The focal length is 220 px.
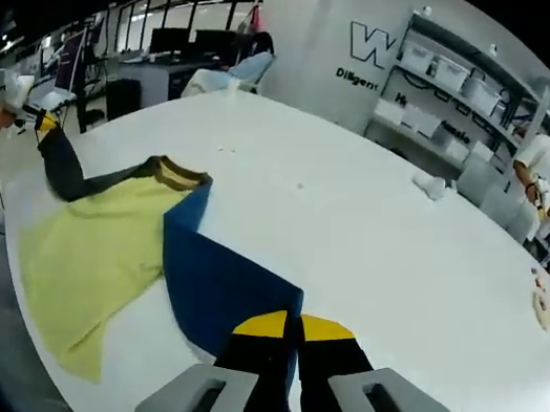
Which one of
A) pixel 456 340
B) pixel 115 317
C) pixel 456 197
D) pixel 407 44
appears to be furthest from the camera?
pixel 407 44

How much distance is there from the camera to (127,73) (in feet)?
6.329

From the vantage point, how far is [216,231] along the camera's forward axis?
1.173 ft

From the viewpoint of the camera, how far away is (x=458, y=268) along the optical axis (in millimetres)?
403

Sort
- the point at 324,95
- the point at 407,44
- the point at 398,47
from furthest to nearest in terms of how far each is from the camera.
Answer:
the point at 324,95
the point at 398,47
the point at 407,44

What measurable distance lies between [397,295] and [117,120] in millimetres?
959

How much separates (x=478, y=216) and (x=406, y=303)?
0.766 metres

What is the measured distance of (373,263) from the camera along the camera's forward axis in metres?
0.373

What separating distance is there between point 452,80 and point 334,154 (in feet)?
5.345

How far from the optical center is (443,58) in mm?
1119

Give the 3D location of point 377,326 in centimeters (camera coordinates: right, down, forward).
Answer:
(15.3, 18.4, 27.6)

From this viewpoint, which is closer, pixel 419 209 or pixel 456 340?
pixel 456 340

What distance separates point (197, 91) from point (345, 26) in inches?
70.74

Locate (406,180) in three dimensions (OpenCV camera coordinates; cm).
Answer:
(46.5, -9.3, 68.7)

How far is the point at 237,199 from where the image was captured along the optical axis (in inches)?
16.82

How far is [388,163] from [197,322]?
821 millimetres

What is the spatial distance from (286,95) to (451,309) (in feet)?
8.890

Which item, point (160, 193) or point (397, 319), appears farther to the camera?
point (160, 193)

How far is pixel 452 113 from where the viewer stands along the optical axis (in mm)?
1705

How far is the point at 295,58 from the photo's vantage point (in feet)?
7.067

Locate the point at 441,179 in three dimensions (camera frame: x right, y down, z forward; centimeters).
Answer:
(64.5, -10.8, 68.7)

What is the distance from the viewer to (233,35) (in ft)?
8.172
